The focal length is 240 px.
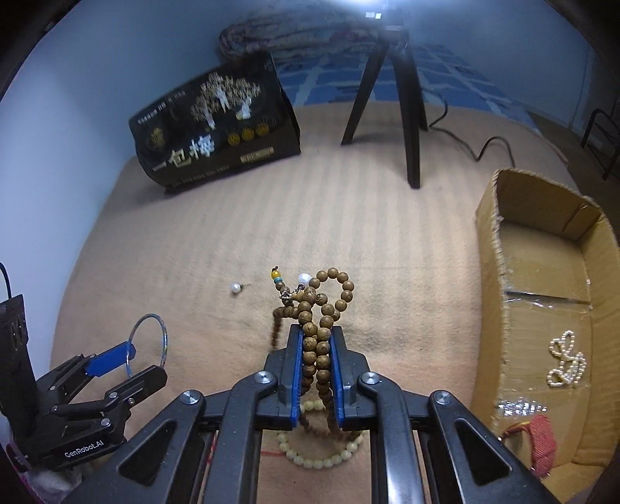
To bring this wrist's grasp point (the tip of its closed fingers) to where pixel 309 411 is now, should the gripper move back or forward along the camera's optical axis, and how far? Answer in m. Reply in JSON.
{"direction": "forward", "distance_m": 0.024}

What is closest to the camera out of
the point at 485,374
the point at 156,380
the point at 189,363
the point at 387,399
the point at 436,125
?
the point at 387,399

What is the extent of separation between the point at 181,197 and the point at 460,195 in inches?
14.91

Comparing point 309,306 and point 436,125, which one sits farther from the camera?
point 436,125

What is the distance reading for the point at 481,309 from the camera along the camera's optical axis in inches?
6.16

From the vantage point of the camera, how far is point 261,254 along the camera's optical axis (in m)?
0.231

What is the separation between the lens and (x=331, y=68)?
20.96 inches

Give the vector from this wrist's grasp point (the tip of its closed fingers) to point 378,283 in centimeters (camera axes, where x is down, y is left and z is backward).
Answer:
(-2.5, -5.3, -6.1)

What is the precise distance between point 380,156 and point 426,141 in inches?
3.11

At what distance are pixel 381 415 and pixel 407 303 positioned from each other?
13.2 centimetres

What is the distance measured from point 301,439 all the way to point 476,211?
260 mm

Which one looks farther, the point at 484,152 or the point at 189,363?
the point at 484,152

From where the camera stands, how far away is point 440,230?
0.201 metres

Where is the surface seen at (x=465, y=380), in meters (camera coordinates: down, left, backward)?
(0.083, -0.115, -0.137)

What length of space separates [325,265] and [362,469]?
173mm

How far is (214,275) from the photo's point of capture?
232mm

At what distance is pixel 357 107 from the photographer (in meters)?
0.241

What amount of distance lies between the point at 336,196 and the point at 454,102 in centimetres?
37.7

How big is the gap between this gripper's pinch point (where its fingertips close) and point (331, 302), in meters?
0.066

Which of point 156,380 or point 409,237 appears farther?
point 409,237

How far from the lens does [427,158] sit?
25.0 cm

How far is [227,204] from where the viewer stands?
0.281 metres

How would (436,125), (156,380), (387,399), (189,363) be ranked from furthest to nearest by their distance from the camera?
(436,125)
(189,363)
(156,380)
(387,399)

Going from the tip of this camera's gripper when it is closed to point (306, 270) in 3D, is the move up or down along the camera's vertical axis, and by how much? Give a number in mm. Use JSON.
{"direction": "up", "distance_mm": 36}

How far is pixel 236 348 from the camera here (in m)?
0.190

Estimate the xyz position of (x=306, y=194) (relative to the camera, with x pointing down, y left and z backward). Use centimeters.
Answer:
(-8.3, 0.7, -25.6)

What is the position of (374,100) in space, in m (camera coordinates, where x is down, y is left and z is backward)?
(-0.326, -0.120, -0.366)
